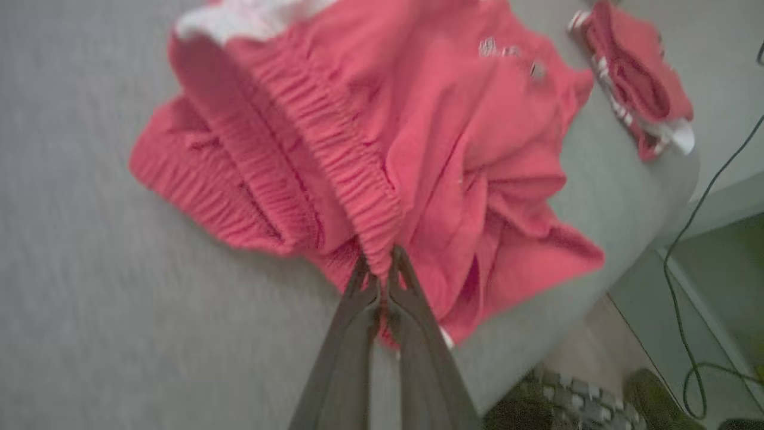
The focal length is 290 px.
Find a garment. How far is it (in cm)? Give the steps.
Location: (619, 37)
Edge pixels: (610, 95), (666, 63)
Size in the image = √((666 − 610)² + (95 − 63)²) = 64 px
Actual size ≈ 6.4 cm
Depth = focal length × actual size ÷ size in the image = 290 × 6.4 ÷ 64 = 29.0 cm
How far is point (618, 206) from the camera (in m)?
0.25
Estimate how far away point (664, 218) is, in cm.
29.1
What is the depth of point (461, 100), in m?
0.13
